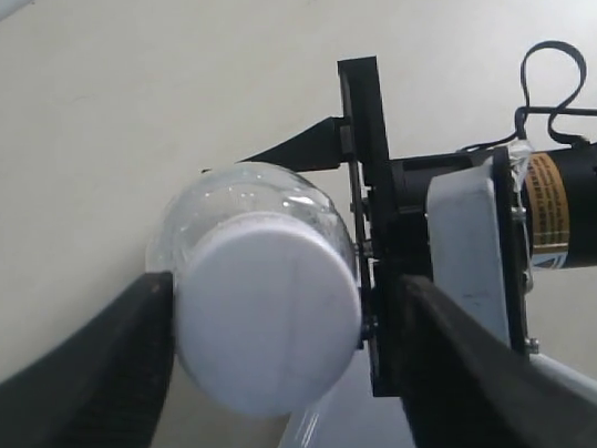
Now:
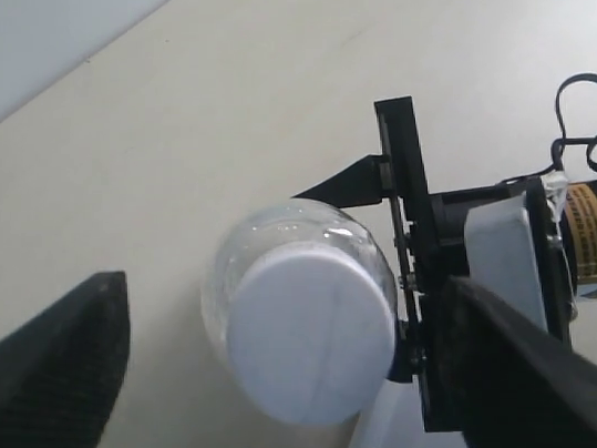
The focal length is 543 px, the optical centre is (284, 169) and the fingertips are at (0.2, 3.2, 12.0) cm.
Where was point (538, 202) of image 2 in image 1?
[503, 172]
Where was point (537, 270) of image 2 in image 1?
[499, 242]
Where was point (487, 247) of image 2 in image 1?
[450, 218]
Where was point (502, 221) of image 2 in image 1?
[466, 191]
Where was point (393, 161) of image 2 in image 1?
[355, 124]
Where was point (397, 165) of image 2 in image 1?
[358, 129]
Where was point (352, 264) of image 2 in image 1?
[315, 237]
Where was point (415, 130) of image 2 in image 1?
[379, 92]
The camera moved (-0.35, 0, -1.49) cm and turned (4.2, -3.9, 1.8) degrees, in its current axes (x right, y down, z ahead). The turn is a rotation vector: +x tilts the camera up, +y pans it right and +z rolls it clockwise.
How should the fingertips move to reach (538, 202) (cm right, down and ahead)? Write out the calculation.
Match in image 1: (503, 172)
Lens distortion: small
Corrected for the turn = (503, 172) rotated by (-4.2, 3.9, -1.8) degrees = (549, 205)
Parallax in x = 549 − 538 = 11 px
Pixels from centre = 549 − 284 = 265 px
Depth = (focal length × move right − pixels from centre × move ahead) ÷ parallax = (543 × (-0.35) − 265 × (-1.49)) ÷ 11 = (-190.05 − (-394.85)) ÷ 11 = 204.8 ÷ 11 = 18.6 cm
Right of the camera = (x − centre x) × depth ÷ focal length = (538 − 284) × 18.6 ÷ 543 = 8.7 cm
Down from the camera = (y − centre y) × depth ÷ focal length = (202 − 169) × 18.6 ÷ 543 = 1.1 cm
From the fingertips = (right, down, depth) − fingertips = (8.7, 1.1, 18.6) − (0.2, 3.2, 12.0) = (8.5, -2.1, 6.6) cm
Would closing now pinch that exact spot? no
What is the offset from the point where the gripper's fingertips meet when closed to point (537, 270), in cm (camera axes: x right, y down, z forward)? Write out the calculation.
Match in image 1: (499, 242)
Lens distortion: small, but the shift is too small to rely on once the turn is undone
Estimated depth ≈ 18.2 cm
Right of the camera = (x − centre x) × depth ÷ focal length = (537 − 284) × 18.2 ÷ 543 = 8.5 cm
Down from the camera = (y − centre y) × depth ÷ focal length = (270 − 169) × 18.2 ÷ 543 = 3.4 cm
From the fingertips = (right, down, depth) − fingertips = (8.5, 3.4, 18.2) − (0.2, 3.2, 12.0) = (8.3, 0.2, 6.2) cm
Would closing now pinch that exact spot? no
